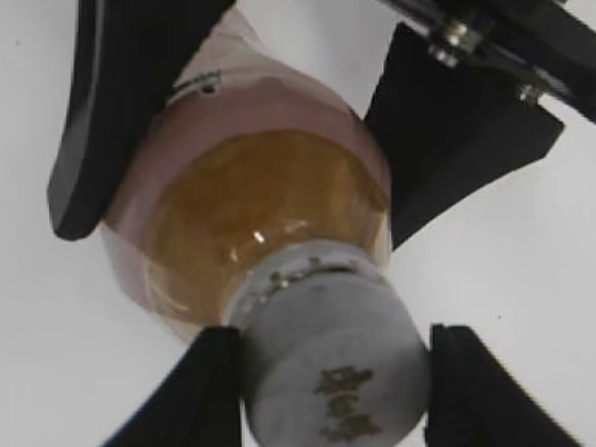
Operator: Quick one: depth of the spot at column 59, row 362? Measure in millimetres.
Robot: 347 millimetres
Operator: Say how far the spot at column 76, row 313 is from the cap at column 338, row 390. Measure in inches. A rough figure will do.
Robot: 10 inches
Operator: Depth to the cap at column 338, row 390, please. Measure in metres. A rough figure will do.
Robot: 0.11 metres
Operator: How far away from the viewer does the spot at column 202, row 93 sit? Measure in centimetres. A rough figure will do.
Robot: 15 centimetres
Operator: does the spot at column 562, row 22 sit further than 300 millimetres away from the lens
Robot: no
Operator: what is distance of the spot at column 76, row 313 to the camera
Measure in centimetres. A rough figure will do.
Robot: 34 centimetres
